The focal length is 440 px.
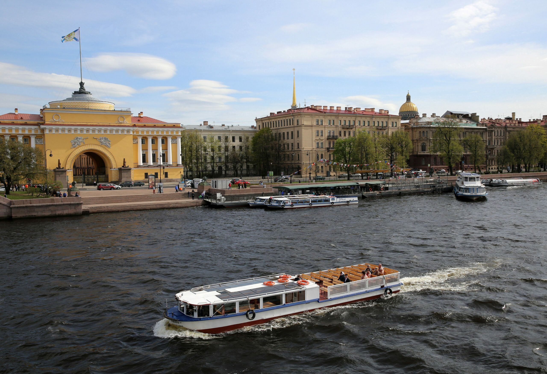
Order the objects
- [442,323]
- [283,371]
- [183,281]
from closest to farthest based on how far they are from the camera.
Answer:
[283,371]
[442,323]
[183,281]

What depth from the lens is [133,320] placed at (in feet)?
60.6

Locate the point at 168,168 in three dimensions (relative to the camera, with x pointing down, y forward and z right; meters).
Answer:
(-3.22, 77.50, -18.37)

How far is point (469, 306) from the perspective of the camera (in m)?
19.5

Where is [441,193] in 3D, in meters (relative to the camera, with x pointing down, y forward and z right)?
(1.03, 71.31, 26.99)

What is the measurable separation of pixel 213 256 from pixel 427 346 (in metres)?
15.4

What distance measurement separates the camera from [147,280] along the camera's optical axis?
2336 centimetres

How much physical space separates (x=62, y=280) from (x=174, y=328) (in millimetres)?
9616

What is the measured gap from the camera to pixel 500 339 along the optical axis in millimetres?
16719

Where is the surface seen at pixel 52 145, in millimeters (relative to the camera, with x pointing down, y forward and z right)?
(-6443, 68500, -34149)

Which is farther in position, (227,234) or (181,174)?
(181,174)

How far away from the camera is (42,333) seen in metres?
17.4

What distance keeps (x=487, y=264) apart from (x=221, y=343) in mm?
16960

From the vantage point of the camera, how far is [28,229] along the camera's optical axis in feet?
124

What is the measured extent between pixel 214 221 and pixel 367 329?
26335 mm

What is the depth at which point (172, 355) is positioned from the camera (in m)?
15.7

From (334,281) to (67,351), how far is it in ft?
36.3

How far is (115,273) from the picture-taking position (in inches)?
969

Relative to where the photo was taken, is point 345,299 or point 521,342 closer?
point 521,342

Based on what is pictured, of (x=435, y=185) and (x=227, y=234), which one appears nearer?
(x=227, y=234)

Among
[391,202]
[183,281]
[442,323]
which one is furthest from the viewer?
[391,202]

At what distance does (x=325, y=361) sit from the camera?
1532cm

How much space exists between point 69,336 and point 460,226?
3194 centimetres
